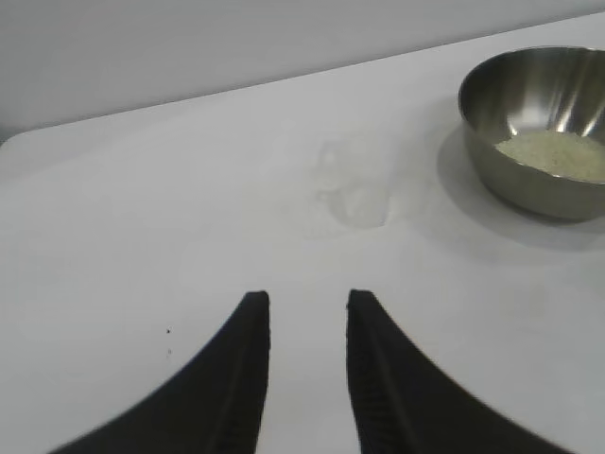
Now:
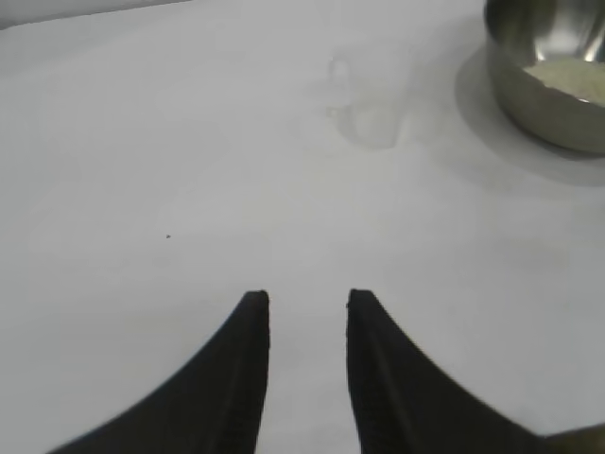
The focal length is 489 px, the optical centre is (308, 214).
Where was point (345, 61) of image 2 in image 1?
[332, 145]
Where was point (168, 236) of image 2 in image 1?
[168, 329]
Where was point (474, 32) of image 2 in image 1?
[450, 111]
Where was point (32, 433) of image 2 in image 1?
out of view
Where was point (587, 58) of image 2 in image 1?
[559, 129]
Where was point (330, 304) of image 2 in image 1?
[330, 389]
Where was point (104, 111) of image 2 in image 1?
[105, 208]
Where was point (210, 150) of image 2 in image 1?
[207, 240]
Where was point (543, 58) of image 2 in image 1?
[516, 132]
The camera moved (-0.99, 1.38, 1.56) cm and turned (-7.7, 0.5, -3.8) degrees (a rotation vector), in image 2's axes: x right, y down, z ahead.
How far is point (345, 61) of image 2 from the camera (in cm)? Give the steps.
Match in image 1: (332, 145)
Lens distortion: small
With the camera's turn undone = (332, 145) rotated by (7.7, -0.5, 3.8) degrees = (335, 78)
Disparity in y = 78 - 61 = 17 px
Pixels from centre = 78 - 214 = -136 px
Depth = (focal length * move down - pixels from centre * move ahead) / disparity = (489 * 1.38 - (-136) * 1.56) / 17 = (674.82 - (-212.16)) / 17 = 886.98 / 17 = 52.2 cm
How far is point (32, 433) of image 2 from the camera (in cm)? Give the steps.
Match in image 1: out of view, so can't triangulate
Estimated depth ~ 33.1 cm
